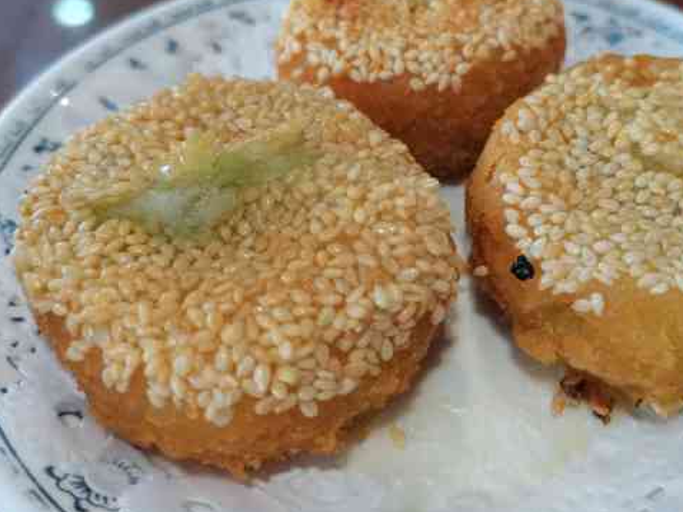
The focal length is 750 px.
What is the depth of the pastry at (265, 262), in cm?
14.4
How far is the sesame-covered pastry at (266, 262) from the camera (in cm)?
14.4
